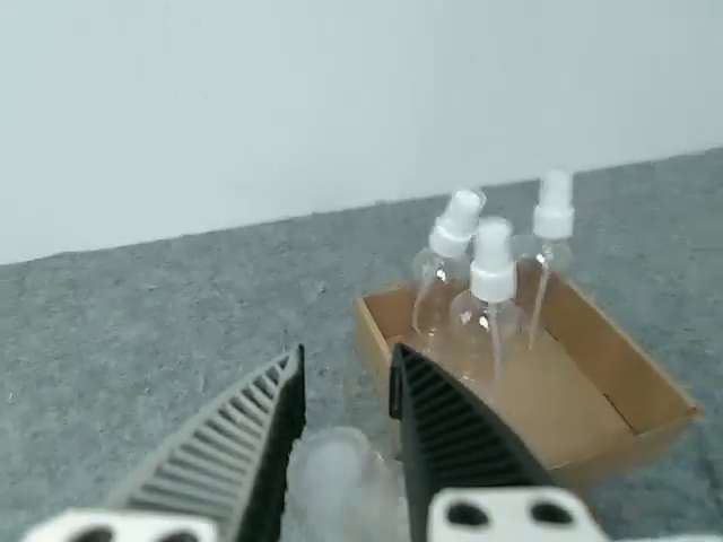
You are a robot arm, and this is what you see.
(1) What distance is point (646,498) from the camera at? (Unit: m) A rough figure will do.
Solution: About 0.28 meters.
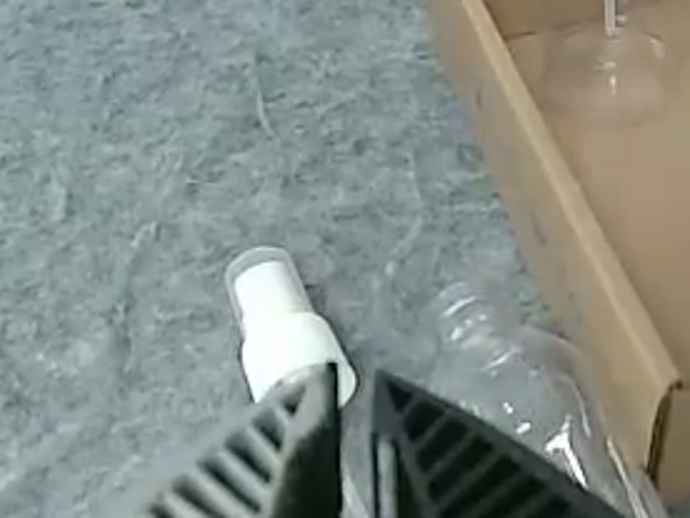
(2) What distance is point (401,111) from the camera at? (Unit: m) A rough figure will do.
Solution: About 0.39 meters.
